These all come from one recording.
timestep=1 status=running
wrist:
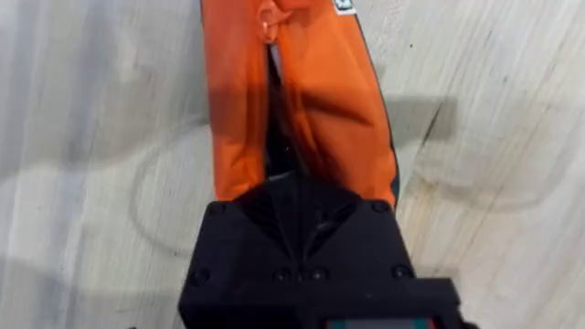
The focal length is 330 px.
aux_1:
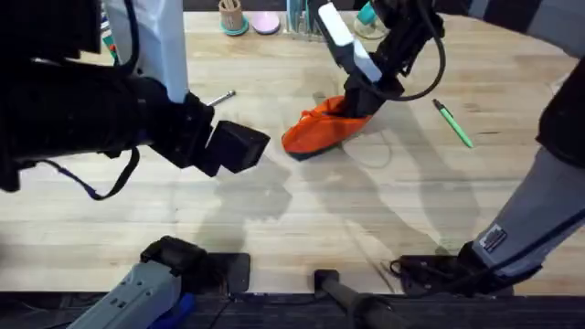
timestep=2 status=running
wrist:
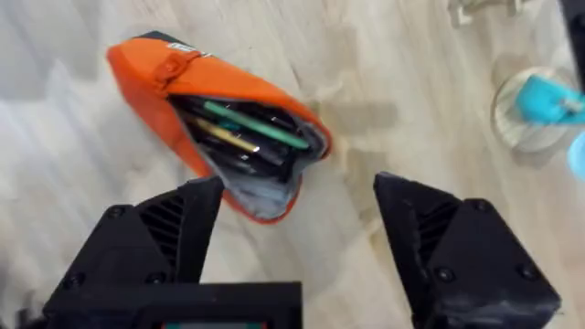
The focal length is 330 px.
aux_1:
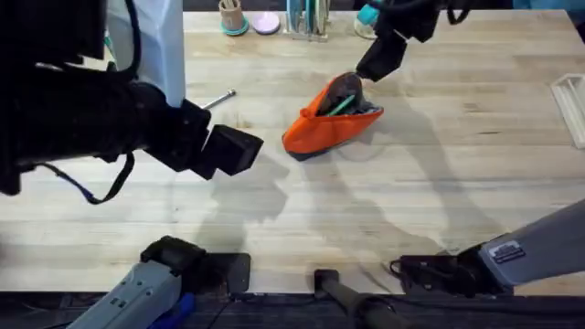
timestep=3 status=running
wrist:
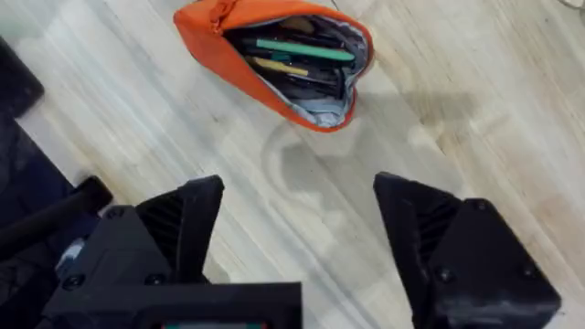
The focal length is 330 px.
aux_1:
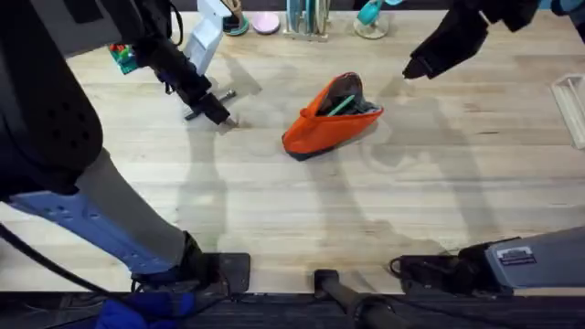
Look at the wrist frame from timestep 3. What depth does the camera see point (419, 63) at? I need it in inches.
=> Approximately 16.1 inches
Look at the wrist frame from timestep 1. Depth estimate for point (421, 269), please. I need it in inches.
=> Approximately 10.2 inches
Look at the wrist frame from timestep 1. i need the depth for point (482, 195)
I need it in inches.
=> Approximately 9.6 inches
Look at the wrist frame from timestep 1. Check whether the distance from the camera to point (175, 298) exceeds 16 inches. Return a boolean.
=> False
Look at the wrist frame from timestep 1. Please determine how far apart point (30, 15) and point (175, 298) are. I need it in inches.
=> Approximately 9.2 inches
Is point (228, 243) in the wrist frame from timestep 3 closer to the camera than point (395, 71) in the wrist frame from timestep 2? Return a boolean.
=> False
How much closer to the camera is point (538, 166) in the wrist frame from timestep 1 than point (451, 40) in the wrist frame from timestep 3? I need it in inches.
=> 6.4 inches
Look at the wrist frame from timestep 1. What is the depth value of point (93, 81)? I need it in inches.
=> Approximately 9.4 inches
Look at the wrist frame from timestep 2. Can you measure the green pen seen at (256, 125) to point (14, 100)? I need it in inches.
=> Approximately 10.3 inches
